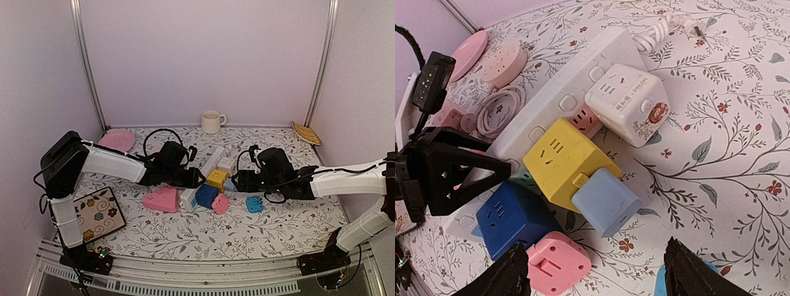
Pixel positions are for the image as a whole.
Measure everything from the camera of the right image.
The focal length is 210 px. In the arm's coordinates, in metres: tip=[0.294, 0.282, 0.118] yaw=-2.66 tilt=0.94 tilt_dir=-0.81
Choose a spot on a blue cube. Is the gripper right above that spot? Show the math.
Blue cube: at (509, 219)
Where the gripper would land: (635, 246)
Gap right in the image ≈ -0.093 m
Gap up in the image ≈ 0.024 m
Image right, in the arm's axes = (cos(yaw), sin(yaw)) = (cos(-2.66), sin(-2.66)) = (-0.886, -0.463)
Image up, in the arm's axes = (-sin(yaw), cos(yaw)) = (0.463, -0.886)
Move = gap right × image right + gap up × image up = -0.093 × (-0.886, -0.463) + 0.024 × (0.463, -0.886) = (0.094, 0.022) m
Goal = tip + move = (0.294, 0.282) + (0.094, 0.022) = (0.388, 0.304) m
Length of the move = √(0.094² + 0.022²) = 0.097 m
Lined up (within 0.02 m)? 0.097 ≥ 0.02, so no
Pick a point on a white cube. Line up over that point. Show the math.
White cube: at (626, 102)
Where the gripper would land: (635, 246)
Gap right in the image ≈ 0.016 m, ignoring height (the point only appears left of the landing spot because of the viewpoint)
Gap up in the image ≈ 0.112 m
Image right, in the arm's axes = (cos(yaw), sin(yaw)) = (cos(-2.66), sin(-2.66)) = (-0.886, -0.463)
Image up, in the arm's axes = (-sin(yaw), cos(yaw)) = (0.463, -0.886)
Move = gap right × image right + gap up × image up = 0.016 × (-0.886, -0.463) + 0.112 × (0.463, -0.886) = (0.038, -0.107) m
Goal = tip + move = (0.294, 0.282) + (0.038, -0.107) = (0.332, 0.175) m
Length of the move = √(0.038² + (-0.107)²) = 0.114 m
Lined up before moving (within 0.02 m)? 0.114 ≥ 0.02, so no
